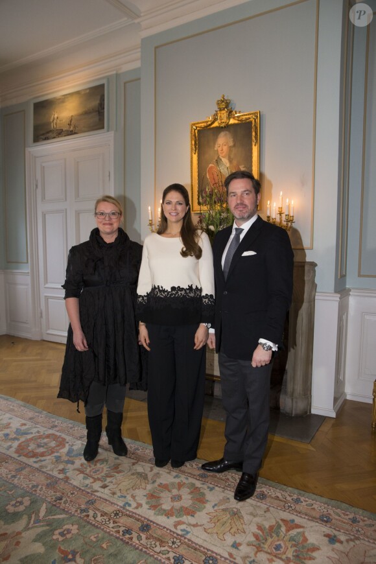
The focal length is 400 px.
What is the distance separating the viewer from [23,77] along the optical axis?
5.51 meters

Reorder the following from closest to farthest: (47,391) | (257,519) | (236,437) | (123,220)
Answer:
(257,519), (236,437), (47,391), (123,220)

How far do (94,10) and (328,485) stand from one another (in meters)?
4.55

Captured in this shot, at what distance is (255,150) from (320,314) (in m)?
1.51

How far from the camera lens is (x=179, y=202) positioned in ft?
7.04

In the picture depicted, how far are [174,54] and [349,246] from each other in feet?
8.23

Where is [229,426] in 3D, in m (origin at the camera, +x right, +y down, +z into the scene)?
(0.23, 0.81, 2.24)

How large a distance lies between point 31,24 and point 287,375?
4405 millimetres

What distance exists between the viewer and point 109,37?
14.6 ft

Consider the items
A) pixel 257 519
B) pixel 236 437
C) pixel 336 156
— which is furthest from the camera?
pixel 336 156

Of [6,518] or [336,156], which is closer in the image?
[6,518]

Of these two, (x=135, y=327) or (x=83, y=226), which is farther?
(x=83, y=226)

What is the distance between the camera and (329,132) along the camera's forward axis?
313cm

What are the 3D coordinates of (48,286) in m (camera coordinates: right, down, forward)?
(-1.98, 0.06, 5.67)

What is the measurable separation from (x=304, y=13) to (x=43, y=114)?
3733 mm

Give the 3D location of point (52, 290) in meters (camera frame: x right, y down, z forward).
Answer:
(-1.92, 0.12, 5.66)

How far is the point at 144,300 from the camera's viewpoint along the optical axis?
2244 mm

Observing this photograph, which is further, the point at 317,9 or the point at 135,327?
the point at 317,9

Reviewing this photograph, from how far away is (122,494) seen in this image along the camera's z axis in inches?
82.5

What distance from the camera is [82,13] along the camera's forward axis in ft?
13.2

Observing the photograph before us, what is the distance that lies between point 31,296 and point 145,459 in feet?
13.2

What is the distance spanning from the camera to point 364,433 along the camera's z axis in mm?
2891

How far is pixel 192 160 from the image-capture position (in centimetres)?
383
